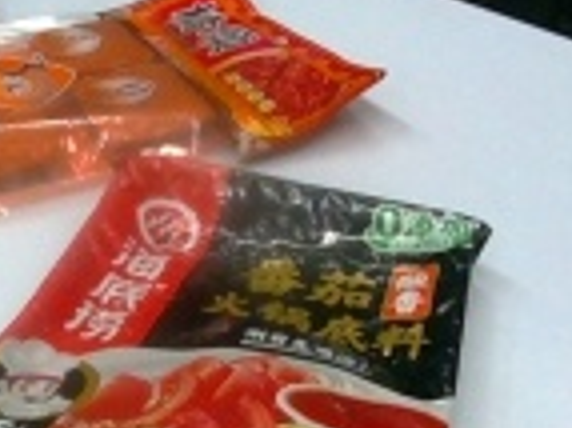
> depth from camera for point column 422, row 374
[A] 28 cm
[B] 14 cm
A
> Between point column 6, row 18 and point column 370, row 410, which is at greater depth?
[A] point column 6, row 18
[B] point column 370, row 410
A
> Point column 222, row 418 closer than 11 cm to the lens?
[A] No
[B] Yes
A
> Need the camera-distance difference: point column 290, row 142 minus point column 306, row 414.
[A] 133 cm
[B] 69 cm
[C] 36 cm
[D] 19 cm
D
